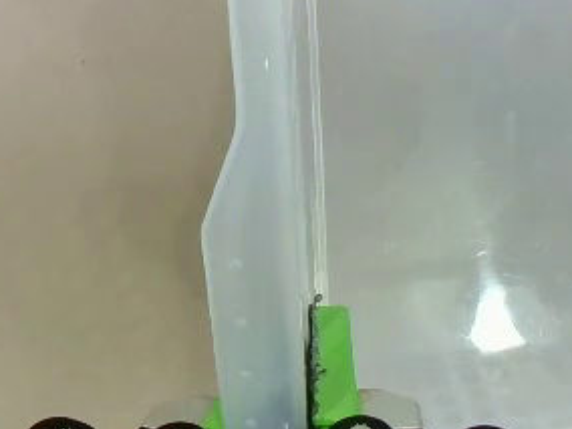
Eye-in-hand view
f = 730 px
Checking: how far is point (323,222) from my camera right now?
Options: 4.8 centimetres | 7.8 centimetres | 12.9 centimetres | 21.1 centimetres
21.1 centimetres

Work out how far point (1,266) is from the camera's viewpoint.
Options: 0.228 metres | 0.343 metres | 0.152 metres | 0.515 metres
0.228 metres

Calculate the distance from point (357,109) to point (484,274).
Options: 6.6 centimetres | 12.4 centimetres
6.6 centimetres

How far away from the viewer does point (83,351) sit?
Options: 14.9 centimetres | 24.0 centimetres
24.0 centimetres

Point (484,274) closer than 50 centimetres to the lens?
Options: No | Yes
Yes

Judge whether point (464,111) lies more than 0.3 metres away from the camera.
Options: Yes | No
No

